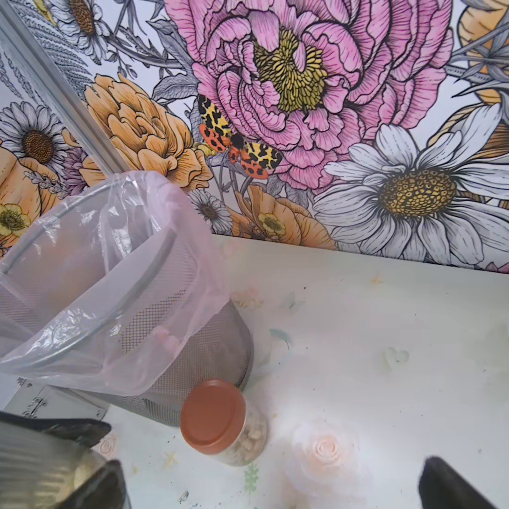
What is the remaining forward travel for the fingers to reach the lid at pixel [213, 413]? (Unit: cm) 21.9 centimetres
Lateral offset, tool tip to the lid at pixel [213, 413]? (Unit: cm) 7.4 centimetres to the left
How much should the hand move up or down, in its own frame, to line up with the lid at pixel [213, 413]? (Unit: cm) 20.6 centimetres down
